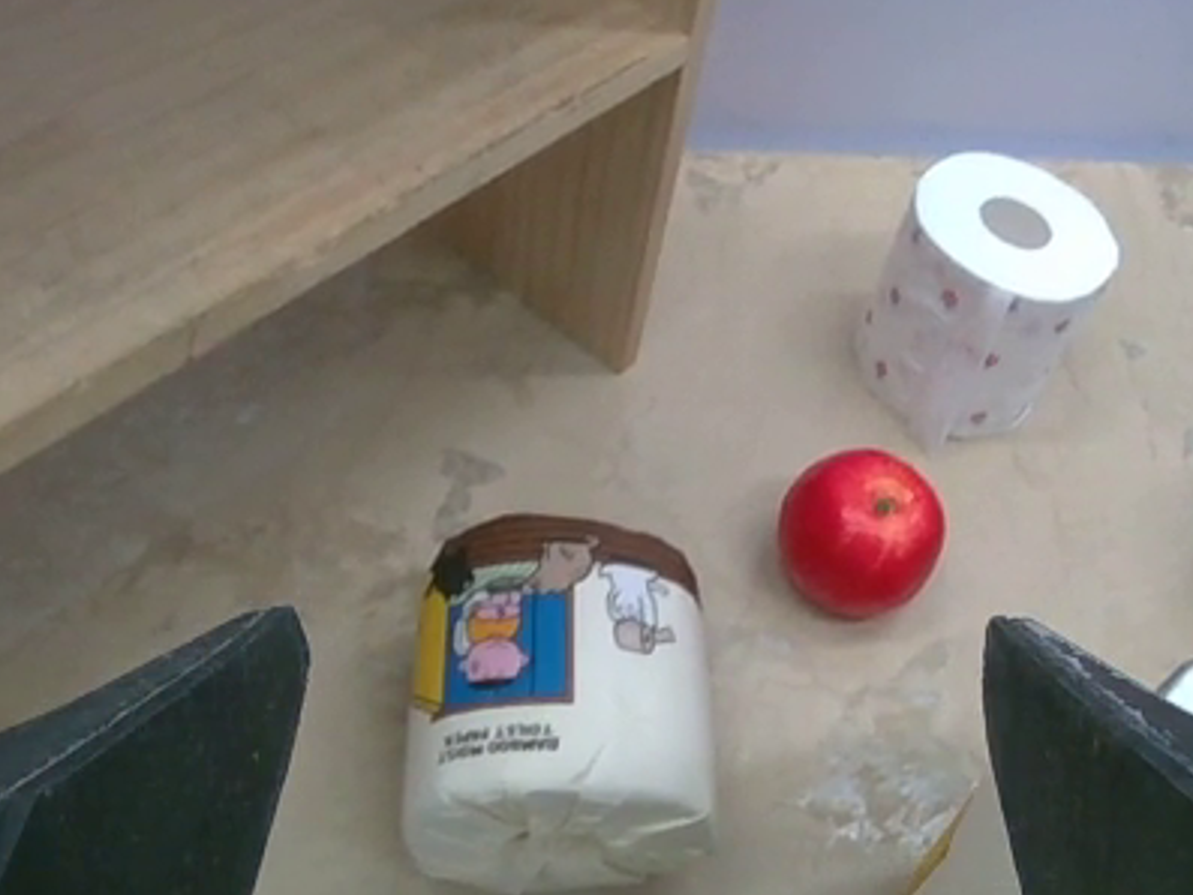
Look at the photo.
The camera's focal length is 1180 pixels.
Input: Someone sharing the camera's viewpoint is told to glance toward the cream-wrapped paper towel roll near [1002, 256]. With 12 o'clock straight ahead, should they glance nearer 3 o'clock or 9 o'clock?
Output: 3 o'clock
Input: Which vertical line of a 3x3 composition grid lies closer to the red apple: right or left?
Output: right
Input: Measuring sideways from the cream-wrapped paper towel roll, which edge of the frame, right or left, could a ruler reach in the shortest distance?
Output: right
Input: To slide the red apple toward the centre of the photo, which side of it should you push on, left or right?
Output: right
